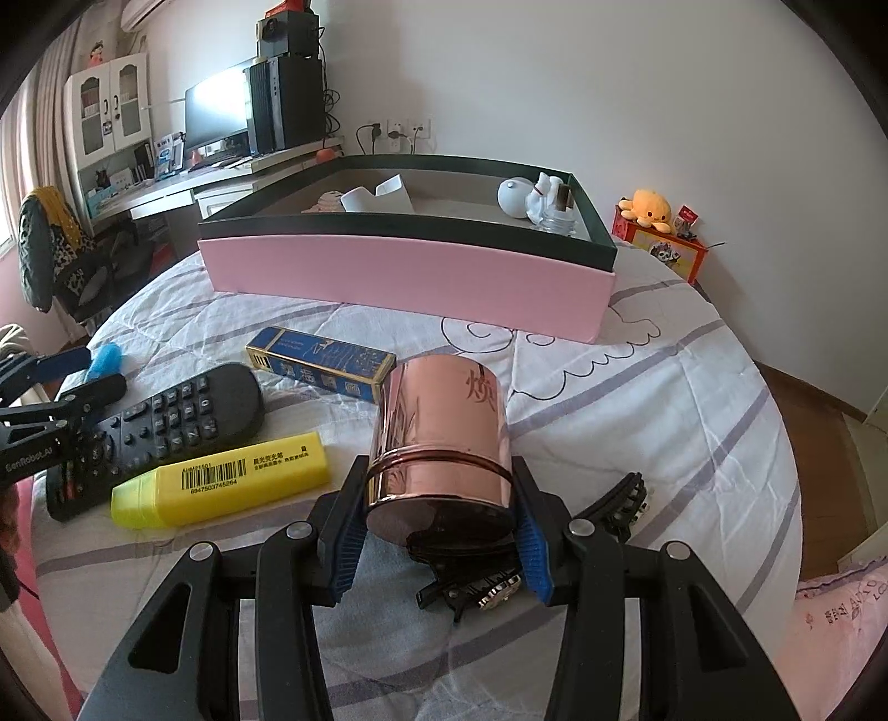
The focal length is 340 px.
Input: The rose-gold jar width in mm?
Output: 40
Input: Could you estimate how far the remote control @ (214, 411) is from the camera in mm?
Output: 125
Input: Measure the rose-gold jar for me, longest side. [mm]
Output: 61
